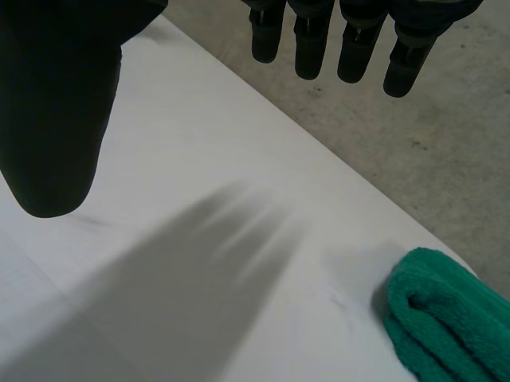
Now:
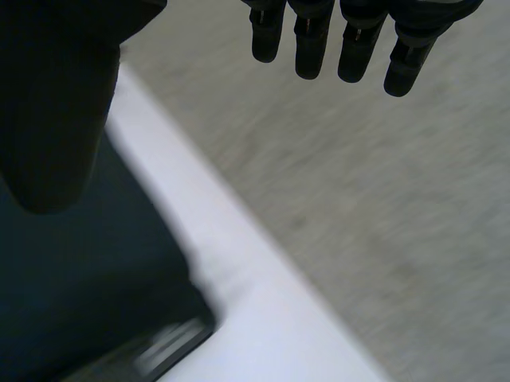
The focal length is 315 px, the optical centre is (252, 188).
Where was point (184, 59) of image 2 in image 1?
out of view
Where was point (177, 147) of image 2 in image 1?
[181, 39]
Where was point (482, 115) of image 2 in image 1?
out of view
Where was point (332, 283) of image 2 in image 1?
[359, 146]
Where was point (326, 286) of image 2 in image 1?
[353, 150]
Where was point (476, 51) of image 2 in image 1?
out of view
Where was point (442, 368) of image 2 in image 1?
[476, 202]
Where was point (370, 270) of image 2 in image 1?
[395, 123]
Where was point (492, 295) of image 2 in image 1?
out of view
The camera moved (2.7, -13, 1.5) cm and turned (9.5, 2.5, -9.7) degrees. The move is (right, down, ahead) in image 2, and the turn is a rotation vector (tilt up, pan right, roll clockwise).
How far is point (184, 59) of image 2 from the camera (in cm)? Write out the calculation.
In image 1: out of view, so can't triangulate
Depth by eye ≈ 69.9 cm
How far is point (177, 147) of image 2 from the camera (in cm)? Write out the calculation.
In image 1: (181, 39)
Lens distortion: small
Corrected for the turn = (181, 39) rotated by (-9.5, -2.5, 9.7) degrees = (192, 87)
Parallax in y = 87 - 147 = -60 px
Pixels from centre = 87 - 188 = -101 px
Depth = (focal length * move down - pixels from centre * move ahead) / parallax = (315 * (-13) - (-101) * 1.5) / (-60) = (-4095 - (-151.5)) / (-60) = -3943.5 / (-60) = 65.7 cm
